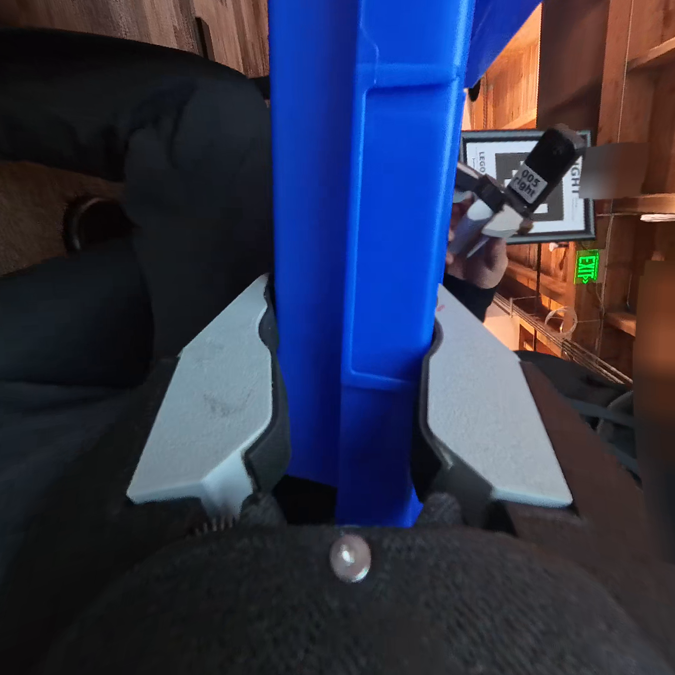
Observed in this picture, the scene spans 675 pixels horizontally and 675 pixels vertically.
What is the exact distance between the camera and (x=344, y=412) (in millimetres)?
111

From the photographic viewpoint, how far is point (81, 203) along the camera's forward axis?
78.8cm

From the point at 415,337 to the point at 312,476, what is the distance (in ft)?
0.226

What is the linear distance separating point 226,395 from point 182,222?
0.333 m

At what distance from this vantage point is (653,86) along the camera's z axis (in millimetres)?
3080

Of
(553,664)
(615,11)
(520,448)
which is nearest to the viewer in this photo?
(553,664)

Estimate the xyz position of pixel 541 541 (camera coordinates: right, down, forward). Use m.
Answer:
(0.032, 0.032, 0.056)

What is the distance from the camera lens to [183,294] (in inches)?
13.49

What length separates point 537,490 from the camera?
63mm

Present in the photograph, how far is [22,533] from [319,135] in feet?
0.664

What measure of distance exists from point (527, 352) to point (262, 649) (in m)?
0.521

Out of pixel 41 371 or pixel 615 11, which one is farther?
pixel 615 11

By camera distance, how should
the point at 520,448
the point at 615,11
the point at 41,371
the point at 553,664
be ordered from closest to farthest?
the point at 553,664 < the point at 520,448 < the point at 41,371 < the point at 615,11

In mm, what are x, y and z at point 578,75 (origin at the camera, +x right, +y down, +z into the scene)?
(2573, -2813, 3428)

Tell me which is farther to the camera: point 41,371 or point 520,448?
point 41,371

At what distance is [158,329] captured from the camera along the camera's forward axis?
0.335m

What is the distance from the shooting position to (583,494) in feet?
0.203

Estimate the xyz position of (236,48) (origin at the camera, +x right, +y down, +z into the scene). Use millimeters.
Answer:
(-567, -1643, 1889)

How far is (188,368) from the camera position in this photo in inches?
3.53

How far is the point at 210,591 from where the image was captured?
50mm

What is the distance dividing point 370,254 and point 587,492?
67 mm

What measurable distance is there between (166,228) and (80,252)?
7.6 cm

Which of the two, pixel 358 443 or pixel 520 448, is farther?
pixel 358 443
